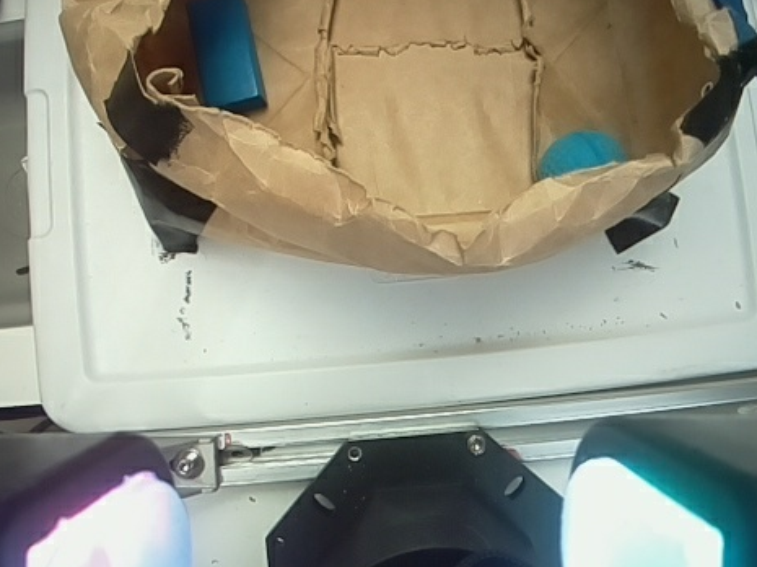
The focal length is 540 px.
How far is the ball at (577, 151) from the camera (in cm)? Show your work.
Actual span ~ 3.5 cm
Edge pixels: (541, 160), (617, 143)
Apparent span = sqrt((617 - 541)**2 + (160 - 143)**2) = 78 px
Distance from the camera = focal length * actual span / apparent span = 540 * 3.5 / 78 = 24.2 cm
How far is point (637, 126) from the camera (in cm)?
27.8
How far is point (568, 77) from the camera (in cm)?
28.2
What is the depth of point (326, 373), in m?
0.277
